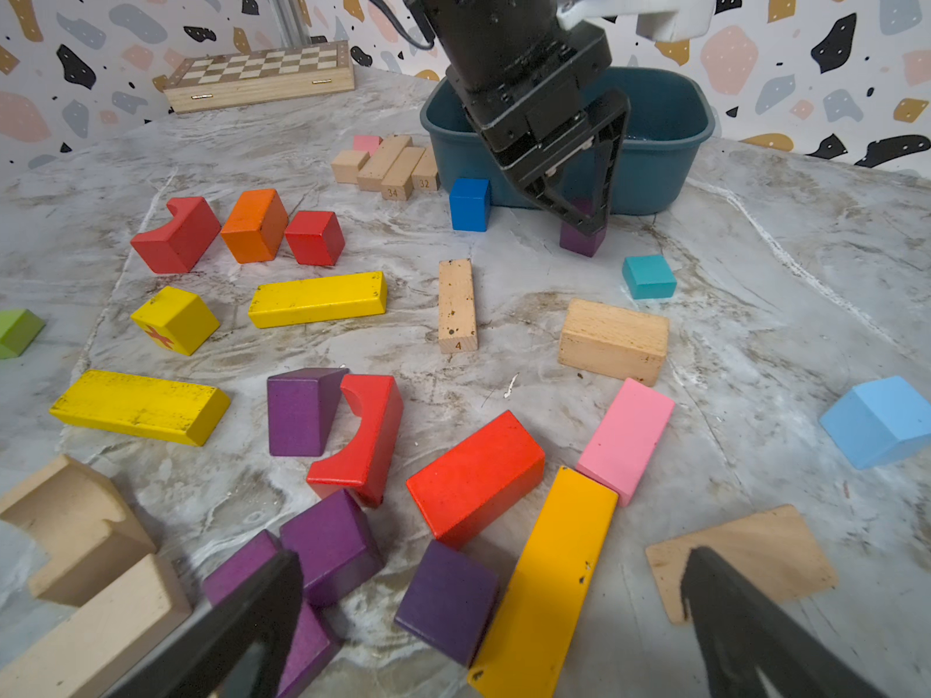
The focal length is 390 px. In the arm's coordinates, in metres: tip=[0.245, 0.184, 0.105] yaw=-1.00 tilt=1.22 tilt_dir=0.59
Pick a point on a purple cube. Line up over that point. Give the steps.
Purple cube: at (446, 597)
Going straight down, the gripper lands at: (506, 633)
Gap right in the picture: about -0.022 m
Gap up in the picture: about 0.008 m
Picture right, in the arm's axes = (cos(yaw), sin(yaw)) = (cos(-1.00), sin(-1.00)) = (0.540, -0.841)
Picture up, in the arm's axes = (-sin(yaw), cos(yaw)) = (0.841, 0.540)
Move = gap right * picture right + gap up * picture up = -0.022 * (0.540, -0.841) + 0.008 * (0.841, 0.540) = (-0.005, 0.023) m
New position = tip + move = (0.245, 0.184) + (-0.005, 0.023) = (0.240, 0.207) m
Length of the move = sqrt((-0.005)^2 + 0.023^2) = 0.024 m
Lined up before the move (within 0.02 m)? 0.024 >= 0.02, so no
